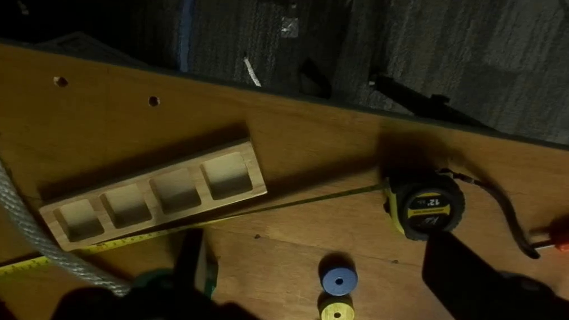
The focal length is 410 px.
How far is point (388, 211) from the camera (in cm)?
37.5
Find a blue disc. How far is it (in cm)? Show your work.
Pixel: (338, 282)
Opposite edges: (321, 281), (356, 281)
Size in the image = 356 − 321 = 35 px
Physical size ≈ 3.6 cm
Depth = focal length × physical size / size in the image = 410 × 3.6 / 35 = 42.2 cm
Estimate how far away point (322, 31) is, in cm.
115.5
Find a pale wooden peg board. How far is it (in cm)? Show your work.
Pixel: (213, 179)
Opposite edges: (51, 231), (258, 165)
Size in the image = √((258 − 51)² + (231 − 165)²) = 217 px
Physical size ≈ 21.3 cm
Depth = focal length × physical size / size in the image = 410 × 21.3 / 217 = 40.2 cm
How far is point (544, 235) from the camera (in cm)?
40.3
